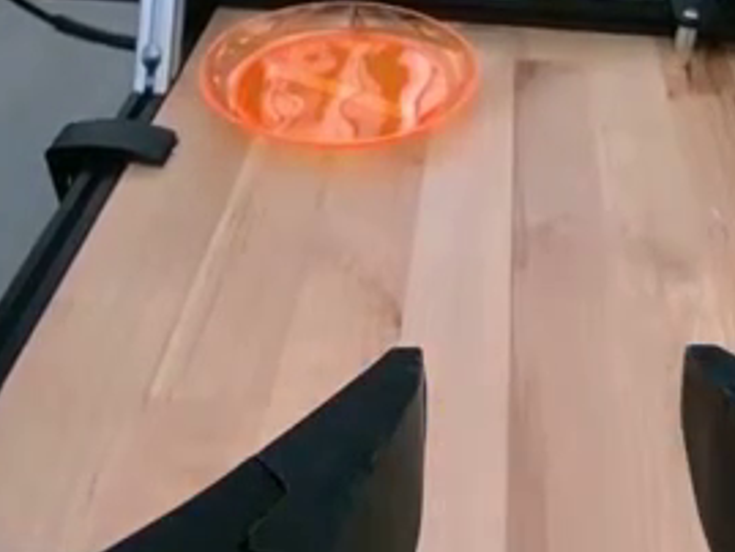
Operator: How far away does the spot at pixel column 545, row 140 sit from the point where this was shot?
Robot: 0.465 m
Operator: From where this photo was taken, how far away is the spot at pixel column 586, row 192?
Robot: 0.433 m
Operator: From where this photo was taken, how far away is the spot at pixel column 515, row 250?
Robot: 0.404 m
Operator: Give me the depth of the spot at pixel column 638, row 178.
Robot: 0.440 m
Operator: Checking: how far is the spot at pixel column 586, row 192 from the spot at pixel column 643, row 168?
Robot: 0.040 m
